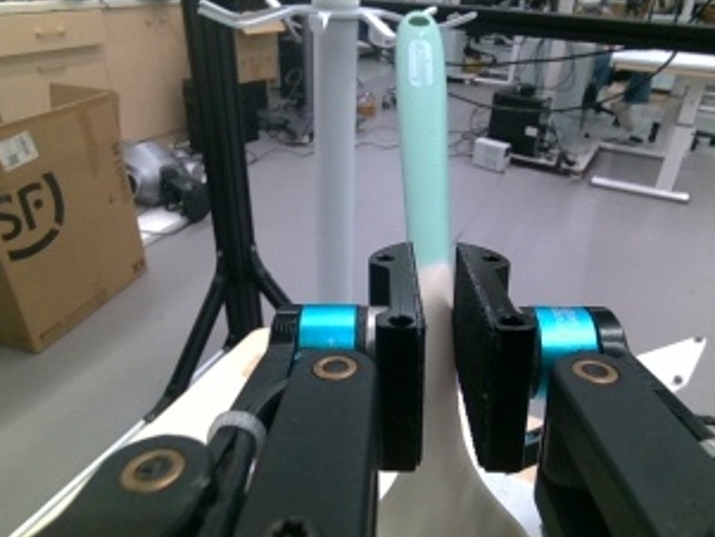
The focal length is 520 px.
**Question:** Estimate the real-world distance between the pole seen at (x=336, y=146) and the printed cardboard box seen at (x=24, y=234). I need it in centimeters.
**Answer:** Close to 154.5 centimeters.

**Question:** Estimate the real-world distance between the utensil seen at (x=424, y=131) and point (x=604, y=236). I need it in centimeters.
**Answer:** Close to 238.3 centimeters.

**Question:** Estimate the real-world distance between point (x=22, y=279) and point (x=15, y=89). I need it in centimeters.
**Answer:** Close to 128.7 centimeters.

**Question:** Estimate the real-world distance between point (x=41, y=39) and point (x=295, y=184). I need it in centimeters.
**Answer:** Close to 128.9 centimeters.

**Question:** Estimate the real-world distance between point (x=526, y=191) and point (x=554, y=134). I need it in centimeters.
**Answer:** Close to 46.3 centimeters.

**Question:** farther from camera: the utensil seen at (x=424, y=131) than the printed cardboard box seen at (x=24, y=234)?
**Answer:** no

